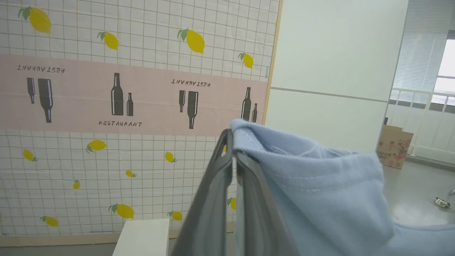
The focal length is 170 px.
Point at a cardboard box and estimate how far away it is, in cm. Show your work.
Position in the image: (395, 139)
Edge pixels: (389, 166), (398, 127)
Apparent span = sqrt((398 - 389)^2 + (166 - 127)^2) = 40 px
Actual span ≈ 54.6 cm
Distance from the camera = focal length * actual span / apparent span = 170 * 54.6 / 40 = 232.1 cm
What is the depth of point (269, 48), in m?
0.869
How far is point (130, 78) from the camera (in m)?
0.742
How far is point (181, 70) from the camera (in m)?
0.788
